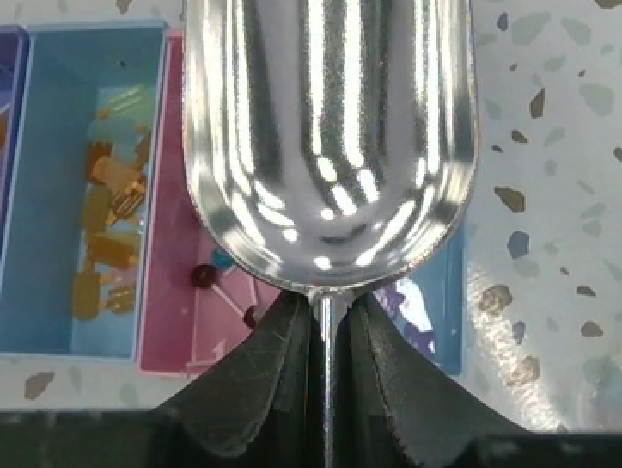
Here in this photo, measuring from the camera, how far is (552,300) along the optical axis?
35.7 cm

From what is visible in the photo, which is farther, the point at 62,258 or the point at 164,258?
the point at 62,258

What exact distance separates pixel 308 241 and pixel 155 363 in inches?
8.62

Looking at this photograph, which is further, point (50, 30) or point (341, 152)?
point (50, 30)

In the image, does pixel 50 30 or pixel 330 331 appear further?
pixel 50 30

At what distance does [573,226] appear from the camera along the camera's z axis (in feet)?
1.188

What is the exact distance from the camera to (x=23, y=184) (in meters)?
0.342

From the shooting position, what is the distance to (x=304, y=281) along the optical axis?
0.125 m

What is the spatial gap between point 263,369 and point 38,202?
0.957 feet

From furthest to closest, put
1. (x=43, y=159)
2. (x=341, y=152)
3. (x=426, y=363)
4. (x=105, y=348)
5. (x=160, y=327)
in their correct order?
(x=105, y=348), (x=43, y=159), (x=160, y=327), (x=341, y=152), (x=426, y=363)

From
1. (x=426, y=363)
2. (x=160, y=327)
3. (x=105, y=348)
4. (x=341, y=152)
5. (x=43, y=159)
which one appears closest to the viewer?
(x=426, y=363)

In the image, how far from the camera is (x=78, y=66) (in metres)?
0.379

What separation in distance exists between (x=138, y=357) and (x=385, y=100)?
0.725 feet

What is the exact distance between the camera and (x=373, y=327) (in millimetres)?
116

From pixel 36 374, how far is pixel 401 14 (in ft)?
1.118

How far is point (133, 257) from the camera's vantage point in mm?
385

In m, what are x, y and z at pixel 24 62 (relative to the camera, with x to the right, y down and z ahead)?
(-0.146, -0.087, 0.347)

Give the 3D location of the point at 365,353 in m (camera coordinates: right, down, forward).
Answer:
(0.008, 0.018, 0.102)

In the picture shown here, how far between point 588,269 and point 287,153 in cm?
28.1

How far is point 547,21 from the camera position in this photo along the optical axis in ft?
1.259

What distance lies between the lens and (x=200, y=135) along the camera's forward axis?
0.129m

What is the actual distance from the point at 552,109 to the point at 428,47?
0.276 m

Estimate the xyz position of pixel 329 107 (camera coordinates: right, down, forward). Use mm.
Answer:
(3, -23, 123)
